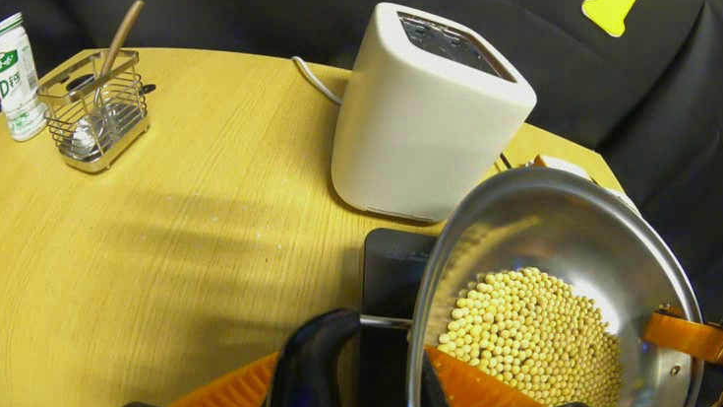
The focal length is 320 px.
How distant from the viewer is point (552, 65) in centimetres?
53.4

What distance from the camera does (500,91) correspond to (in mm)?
173

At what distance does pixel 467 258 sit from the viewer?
0.181 m

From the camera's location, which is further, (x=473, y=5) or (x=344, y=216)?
(x=473, y=5)

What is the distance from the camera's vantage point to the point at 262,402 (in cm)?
8.5

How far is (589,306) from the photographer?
0.658 feet

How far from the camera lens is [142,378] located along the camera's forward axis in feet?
0.464

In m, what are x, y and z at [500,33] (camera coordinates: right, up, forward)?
(0.267, 0.379, 0.493)

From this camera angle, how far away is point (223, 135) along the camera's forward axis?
1.041 feet

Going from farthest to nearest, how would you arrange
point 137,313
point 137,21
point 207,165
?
point 137,21 → point 207,165 → point 137,313

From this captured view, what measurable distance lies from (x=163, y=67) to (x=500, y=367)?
1.932 feet

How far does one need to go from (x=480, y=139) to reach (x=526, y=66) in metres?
0.517

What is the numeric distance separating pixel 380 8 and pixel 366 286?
0.925 feet

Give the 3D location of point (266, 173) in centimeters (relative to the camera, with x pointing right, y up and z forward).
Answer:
(-9.2, 3.2, 29.7)

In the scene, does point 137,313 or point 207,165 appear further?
point 207,165

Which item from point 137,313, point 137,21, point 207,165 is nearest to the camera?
point 137,313

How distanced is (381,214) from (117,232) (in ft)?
0.792

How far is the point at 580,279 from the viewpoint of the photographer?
8.23 inches

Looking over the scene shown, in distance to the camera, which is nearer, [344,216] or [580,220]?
[580,220]

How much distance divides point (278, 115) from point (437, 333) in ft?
1.050

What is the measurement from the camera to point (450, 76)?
0.167 metres

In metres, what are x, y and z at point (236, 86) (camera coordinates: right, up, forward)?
(-0.170, 0.181, 0.382)

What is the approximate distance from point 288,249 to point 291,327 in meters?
0.072
